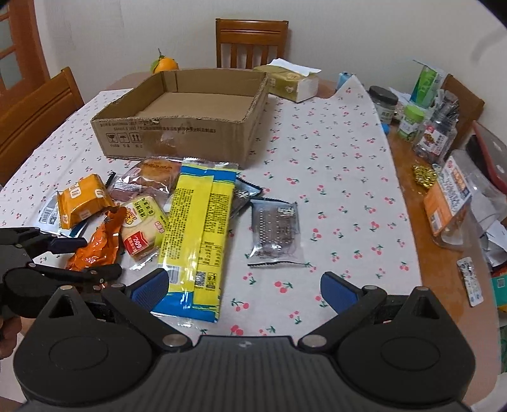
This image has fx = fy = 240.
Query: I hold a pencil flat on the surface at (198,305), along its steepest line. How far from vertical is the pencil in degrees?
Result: approx. 74 deg
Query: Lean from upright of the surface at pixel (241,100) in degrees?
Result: approx. 88 deg
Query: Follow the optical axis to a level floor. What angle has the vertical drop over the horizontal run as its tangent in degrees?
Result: approx. 50 deg
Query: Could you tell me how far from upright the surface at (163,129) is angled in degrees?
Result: approx. 1 deg
